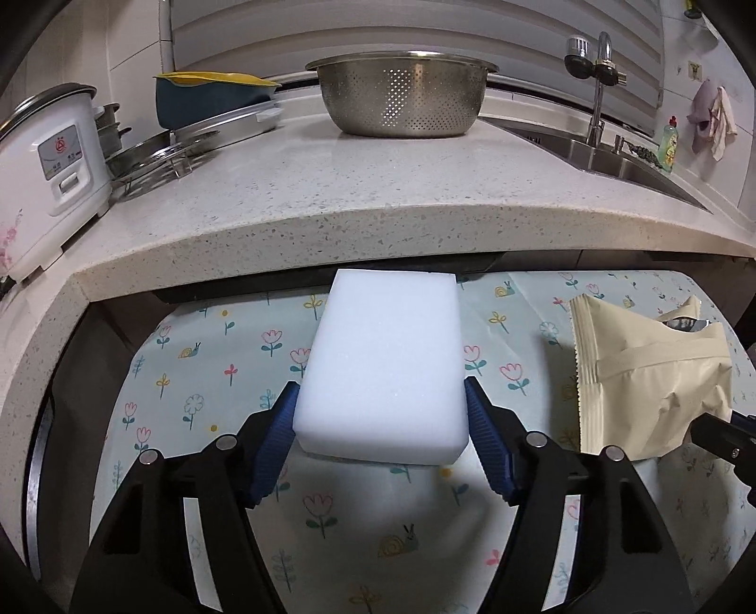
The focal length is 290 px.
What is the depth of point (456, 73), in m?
0.26
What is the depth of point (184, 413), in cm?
15.1
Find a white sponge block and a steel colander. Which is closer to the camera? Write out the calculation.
White sponge block: pixel (382, 395), depth ≈ 10.8 cm
Steel colander: pixel (416, 94), depth ≈ 27.2 cm
Depths: 10.8 < 27.2
Closer to the camera: white sponge block
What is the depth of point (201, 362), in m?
0.18
